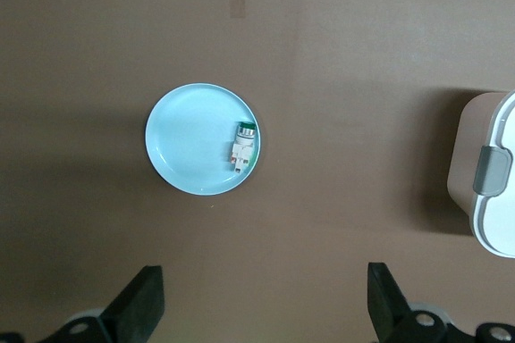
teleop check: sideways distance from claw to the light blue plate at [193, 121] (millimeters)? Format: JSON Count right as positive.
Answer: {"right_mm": -147}
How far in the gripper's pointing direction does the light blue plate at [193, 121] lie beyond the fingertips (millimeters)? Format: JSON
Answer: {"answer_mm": 409}
